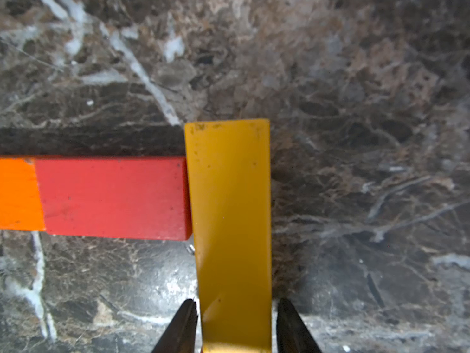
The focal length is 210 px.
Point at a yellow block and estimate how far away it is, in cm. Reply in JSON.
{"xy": [231, 228], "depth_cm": 7.8}
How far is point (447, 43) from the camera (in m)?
0.073
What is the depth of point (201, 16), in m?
0.080
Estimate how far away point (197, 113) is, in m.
0.087
